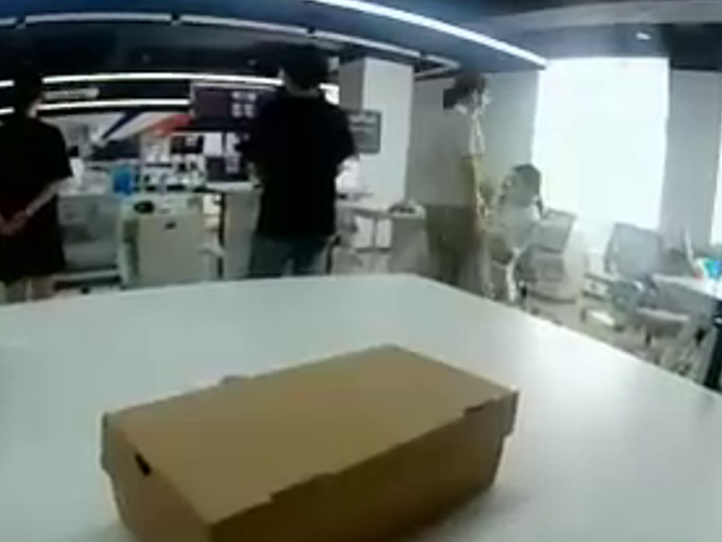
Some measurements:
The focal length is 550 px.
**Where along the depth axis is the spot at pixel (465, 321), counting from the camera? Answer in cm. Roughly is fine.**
The depth is 103 centimeters.

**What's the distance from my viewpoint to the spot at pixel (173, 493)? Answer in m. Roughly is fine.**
Maybe 0.27 meters.

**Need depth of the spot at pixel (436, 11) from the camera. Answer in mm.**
Looks like 5005 millimeters.

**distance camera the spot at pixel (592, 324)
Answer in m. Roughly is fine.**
The camera is 4.05 meters from the spot at pixel (592, 324).

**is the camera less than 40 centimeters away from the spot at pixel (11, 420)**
no

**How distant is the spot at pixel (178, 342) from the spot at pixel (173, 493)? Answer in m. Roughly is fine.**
About 0.55 meters.

